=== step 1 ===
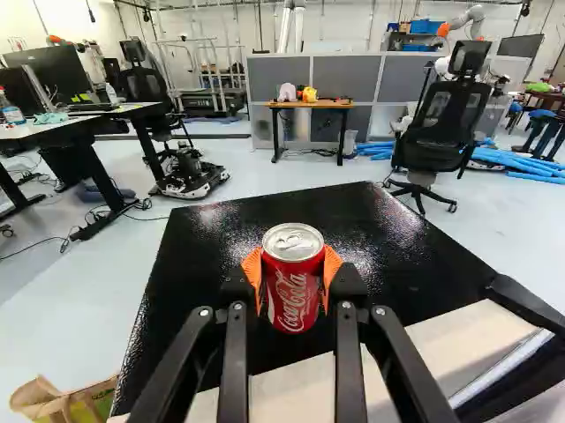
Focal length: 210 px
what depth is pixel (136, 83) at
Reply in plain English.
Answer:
Measured from the camera, pixel (136, 83) is 1.90m away.
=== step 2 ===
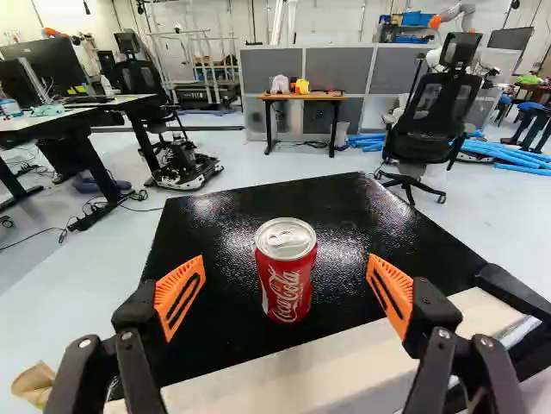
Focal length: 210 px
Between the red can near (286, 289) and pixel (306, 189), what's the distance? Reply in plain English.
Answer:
The real-world distance between the red can near (286, 289) and pixel (306, 189) is approximately 0.30m.
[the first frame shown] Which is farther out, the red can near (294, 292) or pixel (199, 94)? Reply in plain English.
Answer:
Of the pair the red can near (294, 292) and pixel (199, 94), the one farther out is pixel (199, 94).
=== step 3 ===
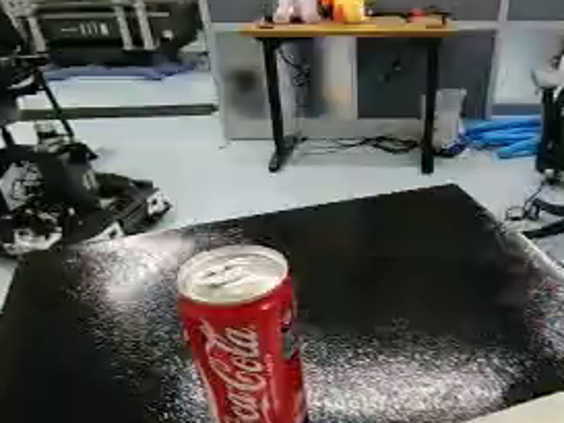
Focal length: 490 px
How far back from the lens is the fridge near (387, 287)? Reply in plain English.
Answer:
Measured from the camera, the fridge near (387, 287) is 0.41m away.
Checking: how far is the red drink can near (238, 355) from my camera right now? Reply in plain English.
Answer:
From the viewpoint of this photo, the red drink can near (238, 355) is 0.24m away.
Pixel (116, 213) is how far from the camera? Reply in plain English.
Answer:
Pixel (116, 213) sits 2.29m from the camera.
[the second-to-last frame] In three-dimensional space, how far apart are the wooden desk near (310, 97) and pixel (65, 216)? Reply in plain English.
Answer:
Taking depth into account, the wooden desk near (310, 97) and pixel (65, 216) are 2.62m apart.
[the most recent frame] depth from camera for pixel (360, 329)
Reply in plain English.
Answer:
The camera is separated from pixel (360, 329) by 0.36m.
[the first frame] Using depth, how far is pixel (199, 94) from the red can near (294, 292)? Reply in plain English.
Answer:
Pixel (199, 94) and the red can near (294, 292) are 5.91m apart.
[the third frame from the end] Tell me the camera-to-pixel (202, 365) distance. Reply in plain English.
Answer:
Along the camera's viewing axis, pixel (202, 365) is 0.11m out.
